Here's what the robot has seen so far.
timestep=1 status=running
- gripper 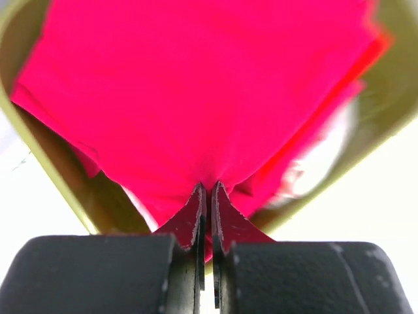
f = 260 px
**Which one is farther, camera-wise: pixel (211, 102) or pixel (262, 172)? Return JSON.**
{"value": "pixel (262, 172)"}

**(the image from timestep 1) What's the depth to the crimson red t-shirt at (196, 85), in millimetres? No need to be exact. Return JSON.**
{"value_mm": 176}

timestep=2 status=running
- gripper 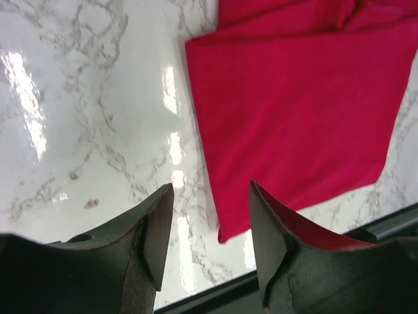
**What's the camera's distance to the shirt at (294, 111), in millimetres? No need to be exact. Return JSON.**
{"value_mm": 219}

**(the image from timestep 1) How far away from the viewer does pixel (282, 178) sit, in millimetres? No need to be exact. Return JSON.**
{"value_mm": 222}

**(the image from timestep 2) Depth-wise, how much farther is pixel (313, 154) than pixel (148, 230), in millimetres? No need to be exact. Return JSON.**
{"value_mm": 157}

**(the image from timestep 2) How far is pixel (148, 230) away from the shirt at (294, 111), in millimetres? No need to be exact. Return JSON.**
{"value_mm": 171}

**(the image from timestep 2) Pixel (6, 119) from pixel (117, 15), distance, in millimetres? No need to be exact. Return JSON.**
{"value_mm": 88}

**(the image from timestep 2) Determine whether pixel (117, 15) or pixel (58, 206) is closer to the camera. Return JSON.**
{"value": "pixel (117, 15)"}

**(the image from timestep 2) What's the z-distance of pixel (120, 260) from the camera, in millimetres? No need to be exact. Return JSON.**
{"value_mm": 64}

